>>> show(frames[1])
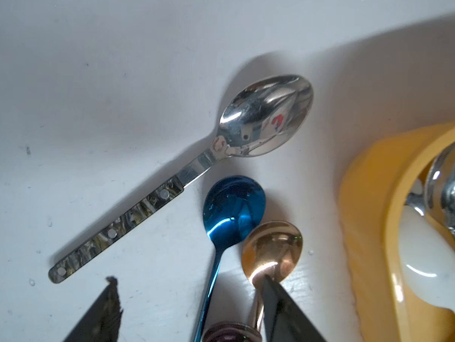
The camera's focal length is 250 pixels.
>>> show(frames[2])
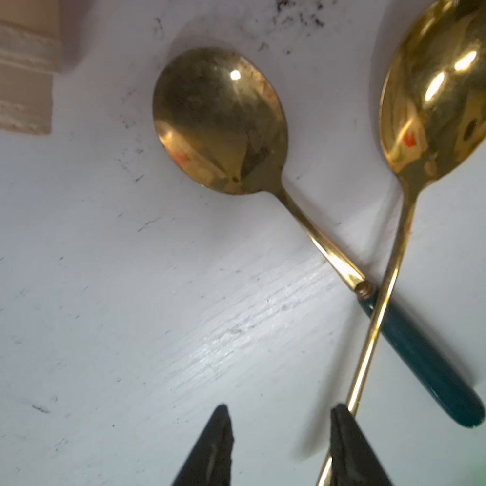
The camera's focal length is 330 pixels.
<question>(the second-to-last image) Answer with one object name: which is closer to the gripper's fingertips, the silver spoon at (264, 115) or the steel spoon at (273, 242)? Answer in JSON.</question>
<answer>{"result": "steel spoon"}</answer>
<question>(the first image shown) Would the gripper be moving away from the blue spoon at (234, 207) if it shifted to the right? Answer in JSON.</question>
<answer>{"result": false}</answer>
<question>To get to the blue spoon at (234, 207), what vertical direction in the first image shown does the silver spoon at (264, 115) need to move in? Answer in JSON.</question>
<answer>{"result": "down"}</answer>
